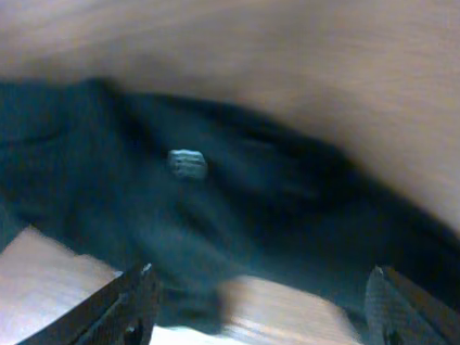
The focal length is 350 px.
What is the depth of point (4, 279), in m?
0.406
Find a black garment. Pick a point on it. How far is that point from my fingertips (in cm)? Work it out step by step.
Where the fingertips would meet: at (260, 282), depth ≈ 9.5 cm
Black garment: at (51, 153), depth ≈ 32.1 cm
Ahead = object depth − fingertip depth = 32.1 − 9.5 = 22.6 cm
Right of the fingertips ≈ -19.3 cm
Down from the fingertips ≈ -3.4 cm
Total distance = √(ahead² + right² + down²) = √(22.6² + (-19.3)² + (-3.4)²) = 29.9 cm
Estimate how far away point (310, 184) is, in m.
0.236
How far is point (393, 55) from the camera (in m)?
0.226
